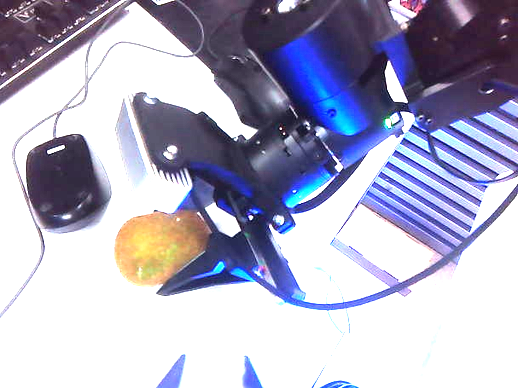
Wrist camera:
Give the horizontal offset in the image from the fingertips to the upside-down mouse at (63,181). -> Left by 5.4in.
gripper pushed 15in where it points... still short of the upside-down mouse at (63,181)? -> No.
